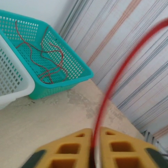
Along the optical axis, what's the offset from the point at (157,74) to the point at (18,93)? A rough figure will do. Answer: -32 cm
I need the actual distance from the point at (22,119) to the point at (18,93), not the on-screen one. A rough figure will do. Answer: 11 cm
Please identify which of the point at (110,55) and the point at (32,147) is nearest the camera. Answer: the point at (32,147)
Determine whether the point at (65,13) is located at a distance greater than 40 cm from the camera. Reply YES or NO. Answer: YES
